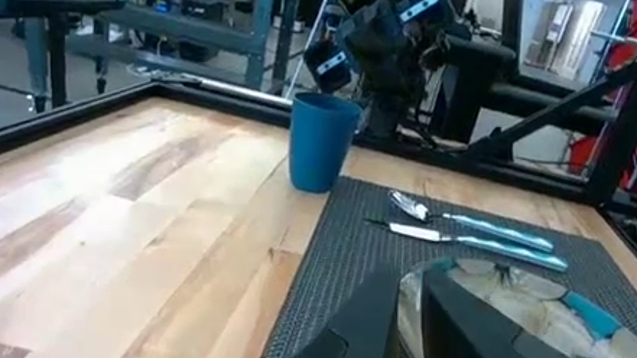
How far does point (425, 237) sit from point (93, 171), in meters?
0.354 meters

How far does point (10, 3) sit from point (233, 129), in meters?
0.962 meters

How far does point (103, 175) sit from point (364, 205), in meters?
0.278 meters

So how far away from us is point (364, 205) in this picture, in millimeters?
546 millimeters

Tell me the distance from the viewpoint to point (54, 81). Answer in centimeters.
166.1 centimeters

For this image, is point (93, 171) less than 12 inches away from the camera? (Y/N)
N

